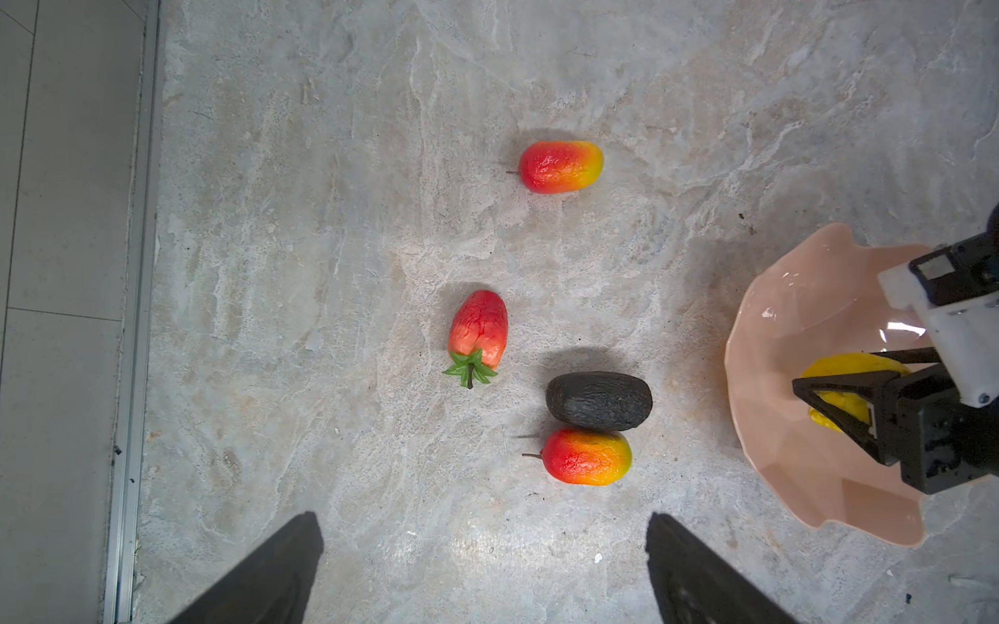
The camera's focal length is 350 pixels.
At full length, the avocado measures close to 9.2 cm.
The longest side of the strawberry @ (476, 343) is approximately 8.3 cm.
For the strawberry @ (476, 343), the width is 4.8 cm.
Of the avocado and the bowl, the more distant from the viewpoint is the bowl.
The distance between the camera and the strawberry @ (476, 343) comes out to 29.2 cm.
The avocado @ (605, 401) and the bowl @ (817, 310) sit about 25.7 cm from each other.
